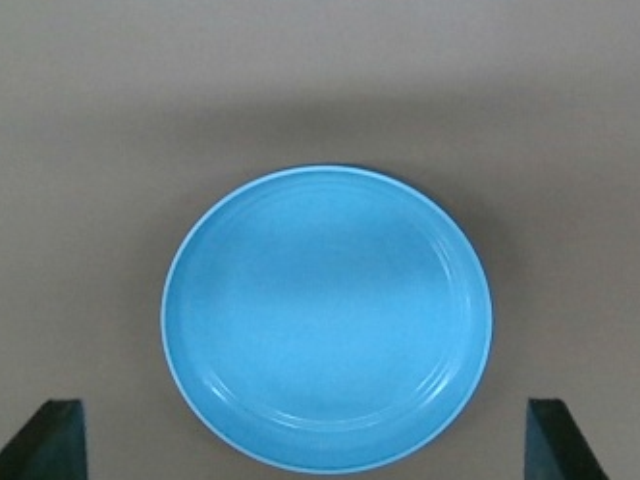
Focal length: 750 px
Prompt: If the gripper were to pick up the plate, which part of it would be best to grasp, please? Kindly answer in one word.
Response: Rim

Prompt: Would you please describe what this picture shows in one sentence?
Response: A round blue plate sits on a plain grey-brown surface, with two dark gripper fingers visible at the bottom corners.

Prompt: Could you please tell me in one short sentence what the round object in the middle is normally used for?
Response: It is normally used for serving or holding food.

Prompt: What's the fingertip-to-target distance if the target is the blue plate located at (326, 319)? Use inches. No need to be exact.
Response: 12 inches

